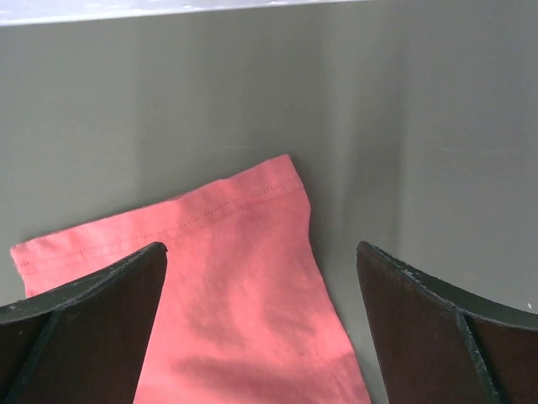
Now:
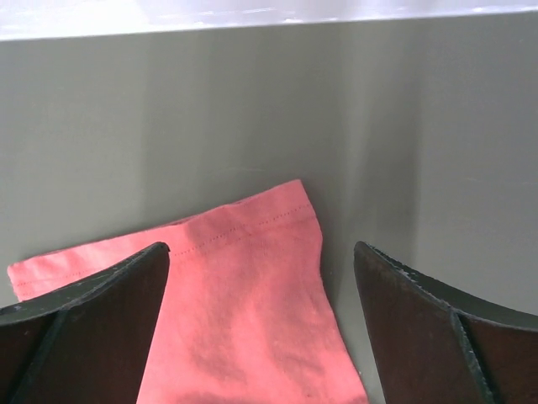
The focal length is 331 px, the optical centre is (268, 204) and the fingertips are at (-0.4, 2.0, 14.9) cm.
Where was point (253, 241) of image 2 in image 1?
[245, 213]
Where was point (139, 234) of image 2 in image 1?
[137, 211]
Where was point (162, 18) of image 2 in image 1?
[151, 3]
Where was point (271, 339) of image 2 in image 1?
[265, 304]
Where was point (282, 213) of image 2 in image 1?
[272, 186]
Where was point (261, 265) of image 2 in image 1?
[254, 236]
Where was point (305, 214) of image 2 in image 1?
[294, 186]
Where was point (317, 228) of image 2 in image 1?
[305, 199]
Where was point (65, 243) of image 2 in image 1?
[66, 223]
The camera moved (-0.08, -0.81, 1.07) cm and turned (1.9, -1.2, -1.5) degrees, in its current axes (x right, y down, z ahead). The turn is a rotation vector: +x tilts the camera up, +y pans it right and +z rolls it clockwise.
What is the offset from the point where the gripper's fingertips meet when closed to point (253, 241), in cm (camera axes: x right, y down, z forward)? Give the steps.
Same point in image 1: (245, 213)
Lens distortion: small
With the camera's turn undone = (245, 213) rotated by (-1.9, 1.2, 1.5) degrees = (252, 223)
Disparity in y = 223 - 241 = -18 px
Pixels from centre = 223 - 204 = 19 px
Depth = (focal length · move down - pixels from centre · move ahead) / disparity = (331 · (-0.81) - 19 · 1.07) / (-18) = (-268.11 - 20.33) / (-18) = -288.44 / (-18) = 16.0 cm
Right of the camera = (x - centre x) · depth / focal length = (253 - 268) · 16.0 / 331 = -0.7 cm
Down from the camera = (y - centre y) · depth / focal length = (241 - 204) · 16.0 / 331 = 1.8 cm
From the fingertips = (right, down, depth) - fingertips = (-0.7, 1.8, 16.0) - (-0.4, 2.0, 14.9) = (-0.3, -0.2, 1.1) cm
Between the fingers? maybe
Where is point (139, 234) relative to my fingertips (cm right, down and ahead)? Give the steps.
Same point in image 1: (137, 211)
Lens distortion: small
With the camera's turn undone = (137, 211) rotated by (-1.9, 1.2, 1.5) degrees = (145, 219)
Disparity in y = 219 - 234 = -15 px
Pixels from centre = 219 - 204 = 15 px
Depth = (focal length · move down - pixels from centre · move ahead) / disparity = (331 · (-0.81) - 15 · 1.07) / (-15) = (-268.11 - 16.05) / (-15) = -284.16 / (-15) = 18.9 cm
Right of the camera = (x - centre x) · depth / focal length = (139 - 268) · 18.9 / 331 = -7.4 cm
Down from the camera = (y - centre y) · depth / focal length = (234 - 204) · 18.9 / 331 = 1.7 cm
From the fingertips = (right, down, depth) - fingertips = (-7.4, 1.7, 18.9) - (-0.4, 2.0, 14.9) = (-7.0, -0.3, 4.0) cm
Between the fingers? no
